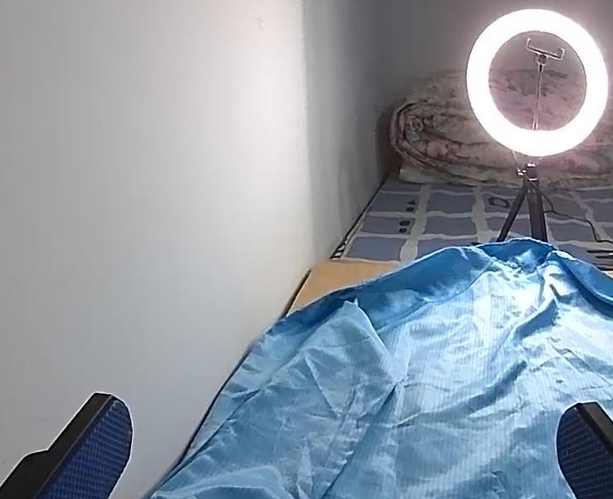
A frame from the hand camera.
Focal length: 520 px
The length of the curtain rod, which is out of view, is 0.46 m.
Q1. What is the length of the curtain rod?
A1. 0.46 m

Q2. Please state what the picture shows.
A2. The picture shows a rumpled light-blue garment laid out next to a white wall, with a glowing ring light and rolled floral bedding in the background.

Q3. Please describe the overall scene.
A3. A light-blue piece of thin fabric, resembling a garment, is spread over a flat surface beside a plain white wall. Behind it, a lit ring light on a tripod stands on a patterned surface in front of rolled floral bedding. Two dark gripper fingers with blue textured pads are visible at the lower corners.

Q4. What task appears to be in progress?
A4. Handling or folding a garment

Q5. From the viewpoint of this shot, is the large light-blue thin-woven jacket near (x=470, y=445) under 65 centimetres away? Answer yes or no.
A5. yes

